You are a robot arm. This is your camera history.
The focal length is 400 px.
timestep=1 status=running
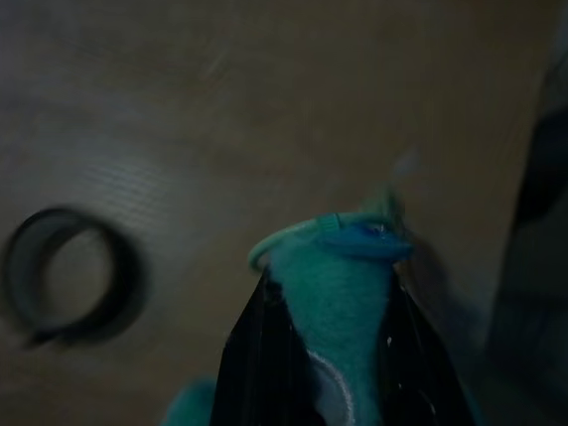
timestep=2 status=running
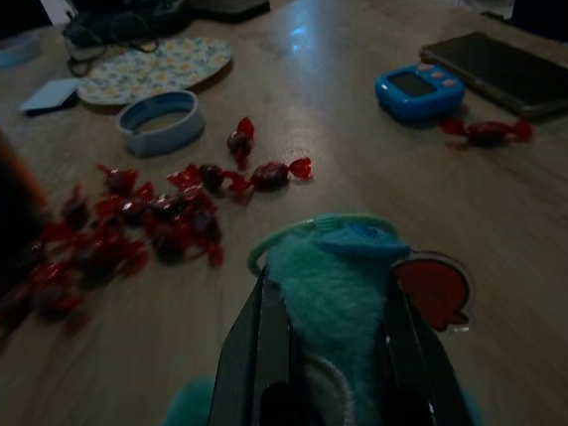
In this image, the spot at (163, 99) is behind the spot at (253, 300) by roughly 12 inches.
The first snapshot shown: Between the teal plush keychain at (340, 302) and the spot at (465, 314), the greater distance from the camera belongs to the spot at (465, 314).
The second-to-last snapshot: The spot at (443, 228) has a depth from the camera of 6 inches.
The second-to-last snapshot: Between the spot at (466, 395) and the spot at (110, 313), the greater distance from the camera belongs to the spot at (110, 313).
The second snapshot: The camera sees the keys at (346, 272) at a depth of 3 inches.
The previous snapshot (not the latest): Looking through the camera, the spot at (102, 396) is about 6 inches away.
